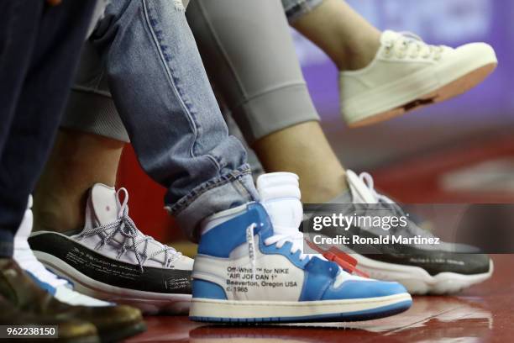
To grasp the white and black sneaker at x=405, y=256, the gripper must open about 0.10 m.
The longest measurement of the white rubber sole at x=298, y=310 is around 0.27 m.
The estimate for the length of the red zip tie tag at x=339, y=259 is 0.10 m.
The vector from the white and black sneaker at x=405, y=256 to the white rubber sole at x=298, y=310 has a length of 0.52 m.
